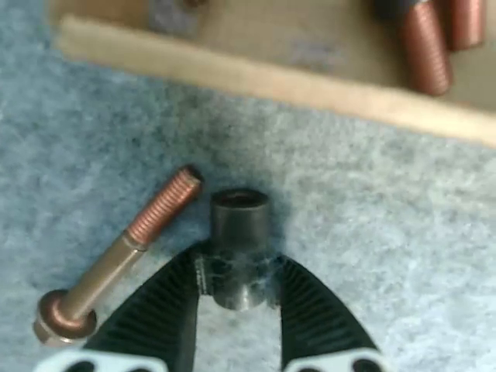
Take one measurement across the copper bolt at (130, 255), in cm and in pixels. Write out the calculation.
True span ≈ 7.1 cm
Edges: (40, 341), (199, 191)
Span in the image = √((199 − 40)² + (341 − 191)²) = 219 px
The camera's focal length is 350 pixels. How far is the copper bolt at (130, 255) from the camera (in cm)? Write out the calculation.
Depth = focal length × true span ÷ span in the image = 350 × 7.1 ÷ 219 = 11.3 cm
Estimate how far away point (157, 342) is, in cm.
8.1
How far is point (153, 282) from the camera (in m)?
0.098
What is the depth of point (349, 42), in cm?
9.7
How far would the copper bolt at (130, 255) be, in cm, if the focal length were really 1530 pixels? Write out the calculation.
Depth = focal length × true span ÷ span in the image = 1530 × 7.1 ÷ 219 = 49.6 cm
